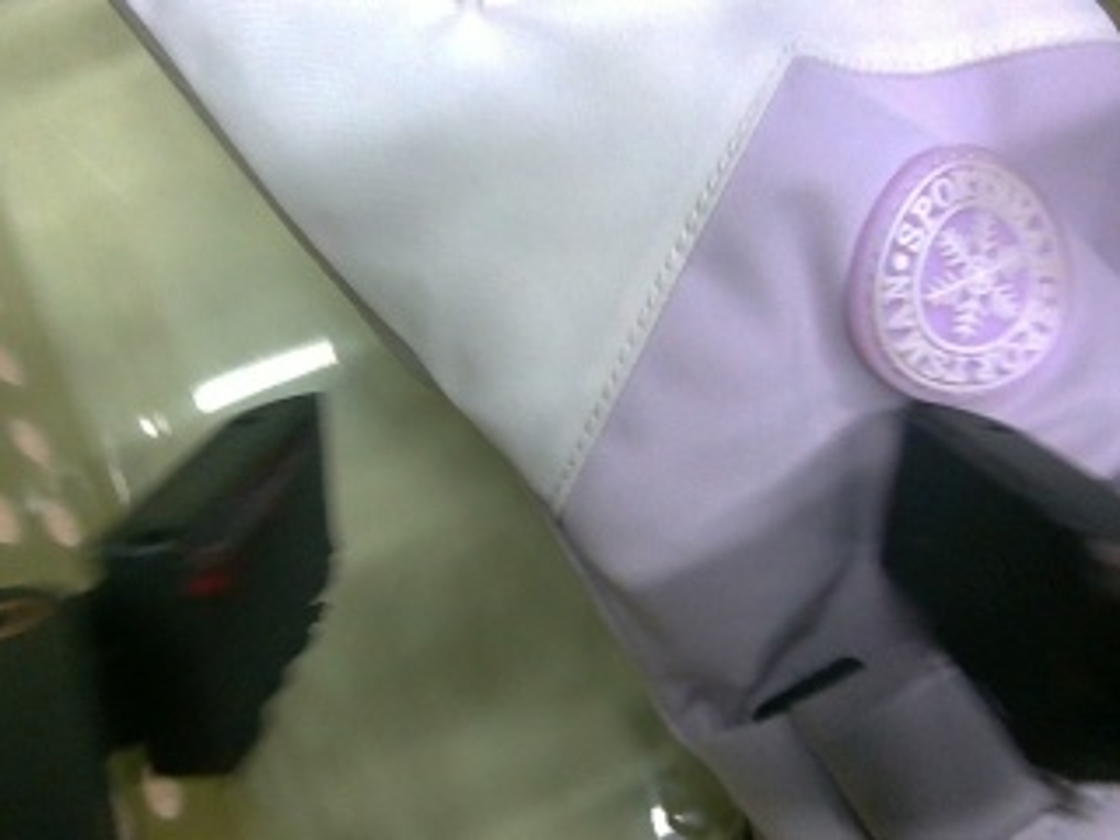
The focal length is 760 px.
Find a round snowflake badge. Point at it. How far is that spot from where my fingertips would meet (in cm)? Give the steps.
Where the fingertips would meet: at (604, 471), depth ≈ 11.4 cm
Round snowflake badge: at (957, 264), depth ≈ 7.6 cm
Forward = object depth - fingertip depth = 7.6 - 11.4 = -3.8 cm
Right of the fingertips ≈ 3.2 cm
Down from the fingertips ≈ -2.3 cm
Straight-line distance = sqrt(forward^2 + right^2 + down^2) = sqrt((-3.8)^2 + 3.2^2 + (-2.3)^2) = 5.5 cm
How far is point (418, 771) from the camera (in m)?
0.133
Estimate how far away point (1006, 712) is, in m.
0.073
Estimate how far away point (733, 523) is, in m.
0.081
